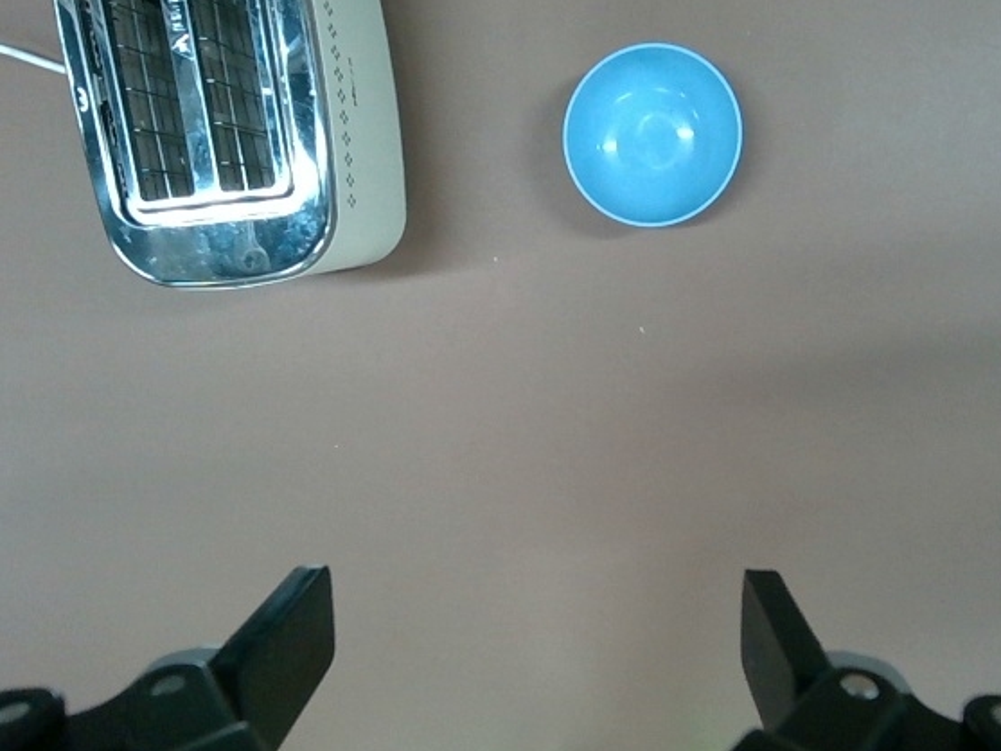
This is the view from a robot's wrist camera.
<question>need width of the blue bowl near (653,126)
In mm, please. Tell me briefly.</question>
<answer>The blue bowl near (653,126) is roughly 137 mm across.</answer>
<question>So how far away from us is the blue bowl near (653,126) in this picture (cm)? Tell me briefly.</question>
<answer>The z-distance from the camera to the blue bowl near (653,126) is 55.6 cm.</answer>
